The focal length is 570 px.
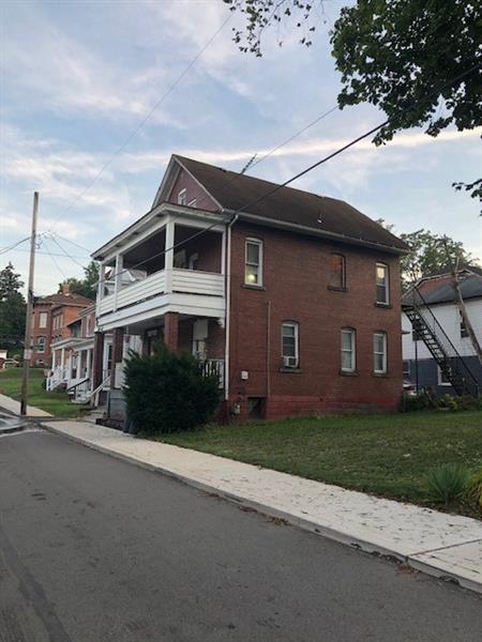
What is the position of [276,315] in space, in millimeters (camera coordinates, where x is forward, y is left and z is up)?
(20719, -1306, 214)

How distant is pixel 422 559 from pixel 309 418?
587 inches

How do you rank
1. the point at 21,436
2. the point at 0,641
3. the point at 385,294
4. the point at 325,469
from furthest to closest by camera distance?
1. the point at 385,294
2. the point at 21,436
3. the point at 325,469
4. the point at 0,641

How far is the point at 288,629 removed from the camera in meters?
3.97

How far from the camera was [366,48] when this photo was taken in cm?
1163

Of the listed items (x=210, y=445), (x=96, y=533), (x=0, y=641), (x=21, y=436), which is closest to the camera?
(x=0, y=641)

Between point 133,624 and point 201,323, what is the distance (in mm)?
17032

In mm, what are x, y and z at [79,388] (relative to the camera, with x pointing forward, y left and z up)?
(36094, 10222, -4313)

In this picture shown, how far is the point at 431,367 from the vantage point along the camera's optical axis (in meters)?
33.7

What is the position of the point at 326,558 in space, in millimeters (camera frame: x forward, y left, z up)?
(5660, -847, -2359)

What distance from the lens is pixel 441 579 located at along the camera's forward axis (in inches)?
198

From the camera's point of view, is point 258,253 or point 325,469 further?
point 258,253

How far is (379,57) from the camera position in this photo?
11.7 meters

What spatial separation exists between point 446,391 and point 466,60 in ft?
77.8

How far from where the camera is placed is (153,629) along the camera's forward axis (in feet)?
12.8

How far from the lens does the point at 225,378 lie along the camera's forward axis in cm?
1902

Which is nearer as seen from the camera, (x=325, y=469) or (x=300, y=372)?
(x=325, y=469)

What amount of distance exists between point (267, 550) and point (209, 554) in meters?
0.63

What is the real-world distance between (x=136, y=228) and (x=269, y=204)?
5.24 meters

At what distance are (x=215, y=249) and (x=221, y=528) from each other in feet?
48.4

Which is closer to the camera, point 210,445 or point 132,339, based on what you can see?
point 210,445

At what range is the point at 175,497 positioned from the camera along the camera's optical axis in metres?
8.62

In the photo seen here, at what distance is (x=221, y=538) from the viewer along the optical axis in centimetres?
632
